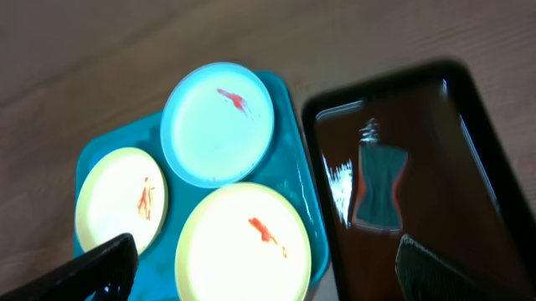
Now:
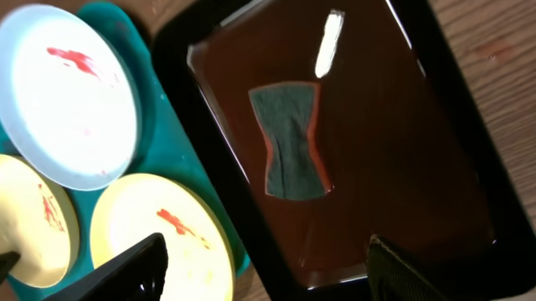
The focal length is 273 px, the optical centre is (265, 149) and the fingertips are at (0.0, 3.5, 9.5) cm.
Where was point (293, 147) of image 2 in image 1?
[386, 188]
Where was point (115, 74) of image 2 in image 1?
[259, 115]
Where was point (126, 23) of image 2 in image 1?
[281, 88]
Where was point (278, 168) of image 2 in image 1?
[369, 201]
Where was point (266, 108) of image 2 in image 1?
[370, 159]
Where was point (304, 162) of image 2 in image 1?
[389, 202]
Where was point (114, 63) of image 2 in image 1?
[263, 107]
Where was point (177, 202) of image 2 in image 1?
[271, 214]
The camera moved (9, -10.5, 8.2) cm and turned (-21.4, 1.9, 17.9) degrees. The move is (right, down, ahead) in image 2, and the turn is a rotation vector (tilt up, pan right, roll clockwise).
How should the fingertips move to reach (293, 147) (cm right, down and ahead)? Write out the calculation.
Match in image 1: (386, 188)
Lens distortion: small
Corrected for the turn = (386, 188) rotated by (21.4, -1.9, -17.9) degrees = (370, 47)
Shift in y = 47 − 147 = -100 px
Pixels from centre = 47 − 149 = -102 px
Depth = (focal length × move down − pixels from centre × move ahead) ÷ shift = (273 × (-10.5) − (-102) × 8.2) ÷ (-100) = (-2866.5 − (-836.4)) ÷ (-100) = -2030.1 ÷ (-100) = 20.3 cm
Right of the camera = (x − centre x) × depth ÷ focal length = (293 − 265) × 20.3 ÷ 273 = 2.1 cm
Down from the camera = (y − centre y) × depth ÷ focal length = (147 − 149) × 20.3 ÷ 273 = -0.1 cm
Offset = (right, down, depth) − fingertips = (2.1, -0.1, 20.3) − (0.0, 3.5, 9.5) = (2.1, -3.6, 10.8) cm
Would closing now pinch that exact spot? no
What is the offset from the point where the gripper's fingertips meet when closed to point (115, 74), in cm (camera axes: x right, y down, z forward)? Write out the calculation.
Match in image 1: (259, 115)
Lens distortion: small
Corrected for the turn = (259, 115) rotated by (21.4, -1.9, -17.9) degrees = (220, 8)
Shift in x = 220 − 115 = 105 px
Pixels from centre = 220 − 265 = -45 px
Depth = (focal length × move right − pixels from centre × move ahead) ÷ shift = (273 × 9 − (-45) × 8.2) ÷ 105 = (2457 − (-369)) ÷ 105 = 2826 ÷ 105 = 26.9 cm
Right of the camera ≈ -14.9 cm
Down from the camera ≈ -7.5 cm
Offset = (right, down, depth) − fingertips = (-14.9, -7.5, 26.9) − (0.0, 3.5, 9.5) = (-14.9, -11.0, 17.4) cm
Would closing now pinch that exact spot? no
